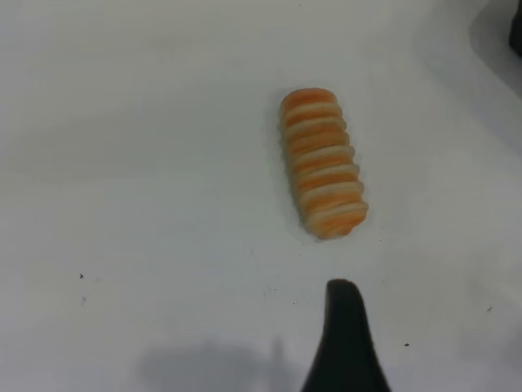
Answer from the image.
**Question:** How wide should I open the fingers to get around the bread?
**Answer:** 6.4 cm

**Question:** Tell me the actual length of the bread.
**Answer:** 14.7 cm

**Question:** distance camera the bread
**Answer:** 46.0 cm

